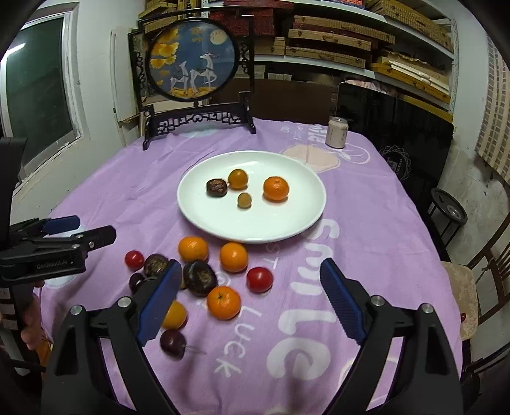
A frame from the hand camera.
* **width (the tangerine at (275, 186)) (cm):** 4.4
